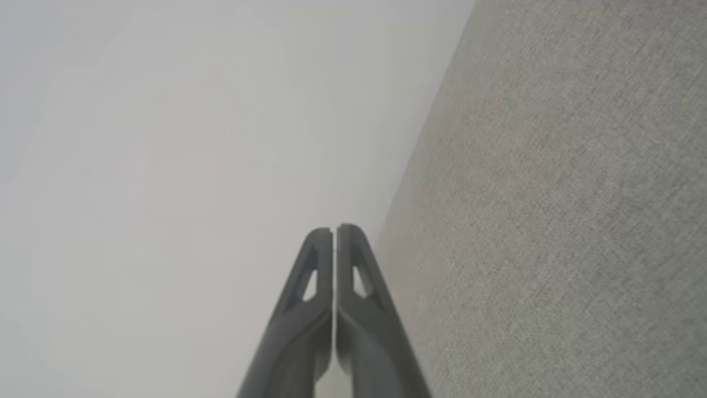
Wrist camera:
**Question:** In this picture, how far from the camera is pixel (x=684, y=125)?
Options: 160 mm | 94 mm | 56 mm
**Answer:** 160 mm

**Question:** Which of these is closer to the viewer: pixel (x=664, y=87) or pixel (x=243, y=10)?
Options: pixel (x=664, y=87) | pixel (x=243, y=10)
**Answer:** pixel (x=664, y=87)

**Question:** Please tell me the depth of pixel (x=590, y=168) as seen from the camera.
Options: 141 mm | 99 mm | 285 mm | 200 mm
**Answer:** 200 mm

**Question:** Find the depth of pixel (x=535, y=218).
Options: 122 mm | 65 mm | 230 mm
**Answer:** 230 mm

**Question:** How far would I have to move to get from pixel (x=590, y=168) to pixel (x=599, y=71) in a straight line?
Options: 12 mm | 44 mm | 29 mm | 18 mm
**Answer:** 44 mm

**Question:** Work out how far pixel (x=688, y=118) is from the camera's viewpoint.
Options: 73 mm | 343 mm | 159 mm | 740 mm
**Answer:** 159 mm

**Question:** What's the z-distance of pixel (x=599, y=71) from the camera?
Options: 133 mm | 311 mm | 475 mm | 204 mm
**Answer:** 204 mm

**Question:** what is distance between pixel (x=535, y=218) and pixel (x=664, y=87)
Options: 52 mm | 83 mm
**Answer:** 83 mm

